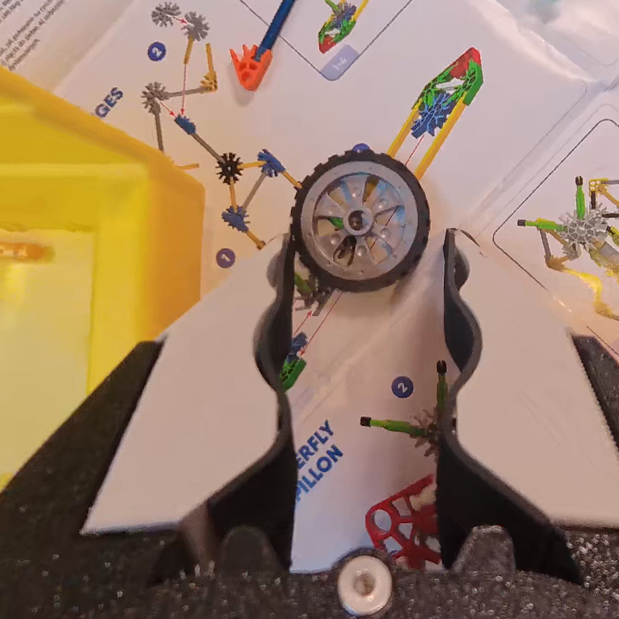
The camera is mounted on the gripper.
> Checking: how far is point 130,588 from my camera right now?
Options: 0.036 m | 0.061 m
0.061 m
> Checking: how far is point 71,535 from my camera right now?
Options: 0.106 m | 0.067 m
0.067 m
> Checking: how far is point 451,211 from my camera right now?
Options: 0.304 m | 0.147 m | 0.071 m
0.147 m
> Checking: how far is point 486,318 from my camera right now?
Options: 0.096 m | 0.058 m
0.096 m
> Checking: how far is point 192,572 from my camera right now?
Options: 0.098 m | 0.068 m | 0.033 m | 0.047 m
0.068 m
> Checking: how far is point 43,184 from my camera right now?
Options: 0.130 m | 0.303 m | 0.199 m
0.130 m
